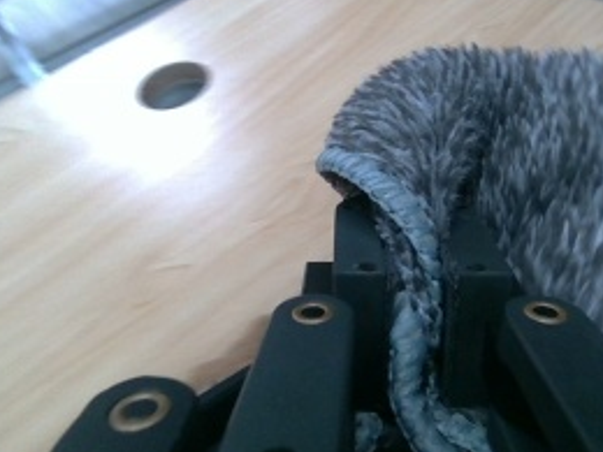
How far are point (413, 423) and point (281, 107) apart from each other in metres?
0.26

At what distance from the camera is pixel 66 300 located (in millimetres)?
264

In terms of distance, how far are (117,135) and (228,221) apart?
0.11 metres

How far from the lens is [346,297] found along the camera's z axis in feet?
0.28

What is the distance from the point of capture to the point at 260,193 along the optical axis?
0.28 metres

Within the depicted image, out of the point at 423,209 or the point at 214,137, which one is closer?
the point at 423,209

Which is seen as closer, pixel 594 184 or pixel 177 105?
pixel 594 184

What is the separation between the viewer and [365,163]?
0.10 metres

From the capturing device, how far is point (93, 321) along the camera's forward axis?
0.25 meters

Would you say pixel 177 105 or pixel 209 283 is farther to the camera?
pixel 177 105

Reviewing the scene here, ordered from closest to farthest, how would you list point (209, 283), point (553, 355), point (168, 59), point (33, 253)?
point (553, 355) → point (209, 283) → point (33, 253) → point (168, 59)

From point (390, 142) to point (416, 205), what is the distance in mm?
20

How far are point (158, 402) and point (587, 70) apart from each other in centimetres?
17.5

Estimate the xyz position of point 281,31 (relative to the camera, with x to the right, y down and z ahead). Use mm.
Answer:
(-13, -139, 370)

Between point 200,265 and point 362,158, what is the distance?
6.85 inches

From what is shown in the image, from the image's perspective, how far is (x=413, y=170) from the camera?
103 millimetres

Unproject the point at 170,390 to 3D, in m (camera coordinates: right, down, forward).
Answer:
(-0.017, 0.021, 0.067)

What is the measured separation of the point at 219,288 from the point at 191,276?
0.02 m

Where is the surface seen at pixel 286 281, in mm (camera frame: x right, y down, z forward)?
(-6, 27, 243)

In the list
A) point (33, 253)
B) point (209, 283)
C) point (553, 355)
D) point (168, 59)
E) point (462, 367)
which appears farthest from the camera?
point (168, 59)

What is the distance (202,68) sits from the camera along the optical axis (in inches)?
14.21

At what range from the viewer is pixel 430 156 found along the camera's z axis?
113mm

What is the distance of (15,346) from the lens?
0.25 m
